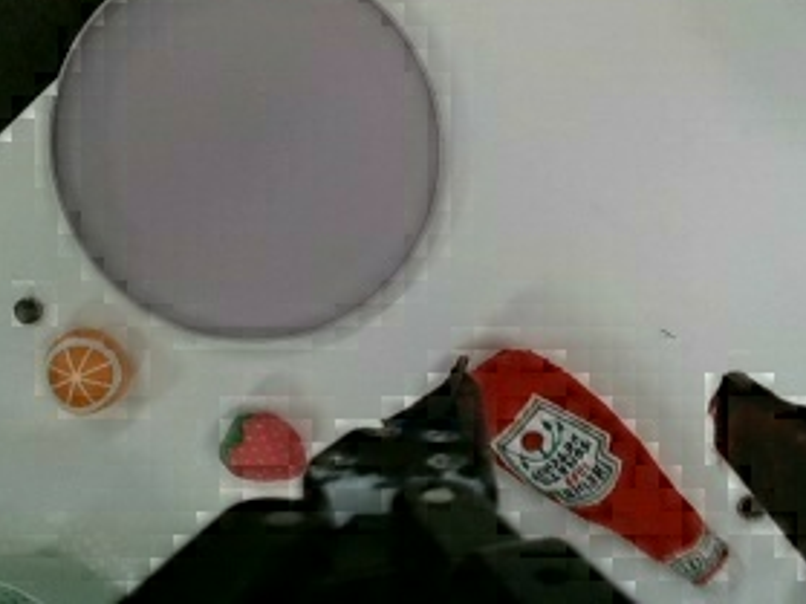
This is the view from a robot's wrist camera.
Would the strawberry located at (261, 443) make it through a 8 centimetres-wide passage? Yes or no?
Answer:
Yes.
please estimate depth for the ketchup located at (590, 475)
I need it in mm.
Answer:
The ketchup located at (590, 475) sits about 565 millimetres away.
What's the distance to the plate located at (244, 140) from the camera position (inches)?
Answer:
I'd say 21.2 inches.
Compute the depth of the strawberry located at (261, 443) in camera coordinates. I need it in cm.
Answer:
Its depth is about 57.5 centimetres.
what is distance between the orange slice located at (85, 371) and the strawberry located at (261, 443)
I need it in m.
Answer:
The distance is about 0.121 metres.
